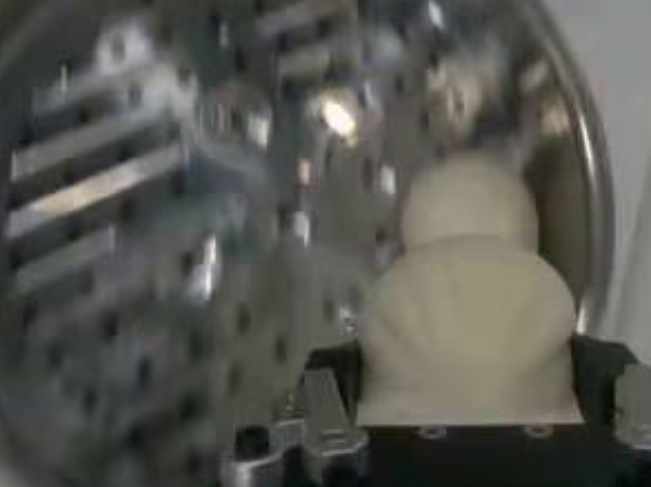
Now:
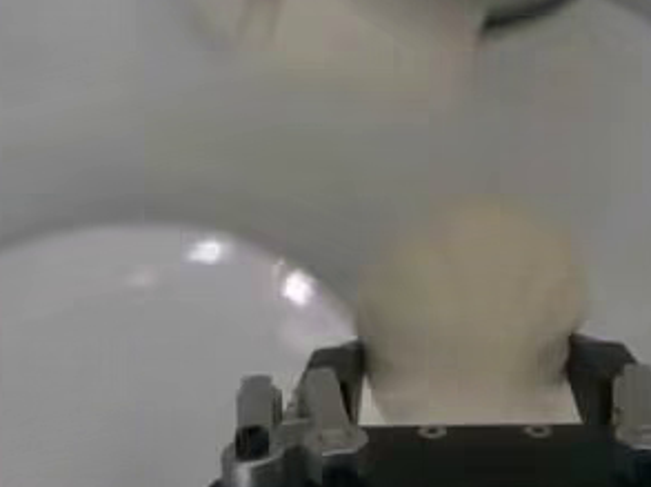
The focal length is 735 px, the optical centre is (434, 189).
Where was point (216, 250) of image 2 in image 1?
out of view
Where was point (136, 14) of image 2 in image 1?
hidden
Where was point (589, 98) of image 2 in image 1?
hidden
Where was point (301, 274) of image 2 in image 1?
out of view
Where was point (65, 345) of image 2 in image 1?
out of view
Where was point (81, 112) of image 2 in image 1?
out of view
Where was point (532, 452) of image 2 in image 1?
on the gripper
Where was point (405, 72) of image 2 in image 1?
out of view
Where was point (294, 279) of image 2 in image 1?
out of view
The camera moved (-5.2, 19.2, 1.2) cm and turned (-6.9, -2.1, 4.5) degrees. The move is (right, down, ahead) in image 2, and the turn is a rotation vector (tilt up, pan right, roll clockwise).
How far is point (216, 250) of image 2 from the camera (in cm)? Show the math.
In image 1: out of view, so can't triangulate
Depth ~ 42.9 cm
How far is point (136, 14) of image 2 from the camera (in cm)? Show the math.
In image 1: hidden, so can't triangulate
Depth ~ 44.1 cm
